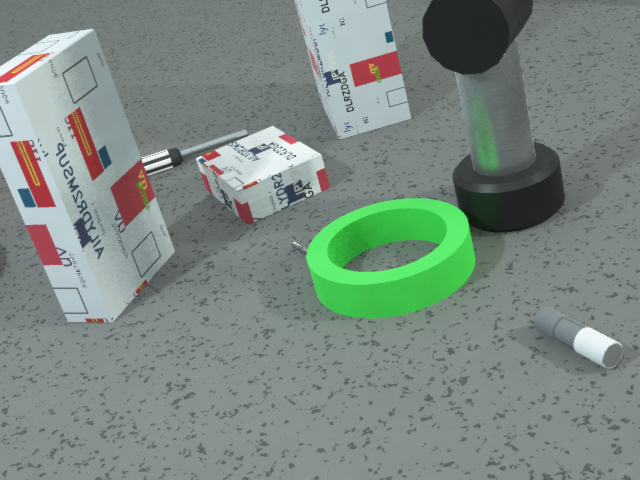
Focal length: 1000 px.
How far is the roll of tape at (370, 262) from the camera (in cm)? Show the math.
True span ≈ 9.8 cm
Edge pixels: (312, 276), (471, 240)
Span in pixels = √((471 - 312)² + (276 - 240)²) = 163 px
Distance from the camera = focal length · true span / span in pixels = 1000 · 9.8 / 163 = 60.1 cm
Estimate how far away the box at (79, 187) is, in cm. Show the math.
True span ≈ 17.9 cm
Edge pixels: (29, 48), (123, 308)
Span in pixels = √((123 - 29)² + (308 - 48)²) = 276 px
Distance from the camera = focal length · true span / span in pixels = 1000 · 17.9 / 276 = 64.9 cm
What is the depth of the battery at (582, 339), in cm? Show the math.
True span ≈ 5.1 cm
Edge pixels: (536, 315), (619, 359)
Span in pixels = √((619 - 536)² + (359 - 315)²) = 94 px
Distance from the camera = focal length · true span / span in pixels = 1000 · 5.1 / 94 = 54.3 cm
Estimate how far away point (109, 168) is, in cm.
65.9
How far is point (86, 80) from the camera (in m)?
0.639
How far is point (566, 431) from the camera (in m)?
0.465
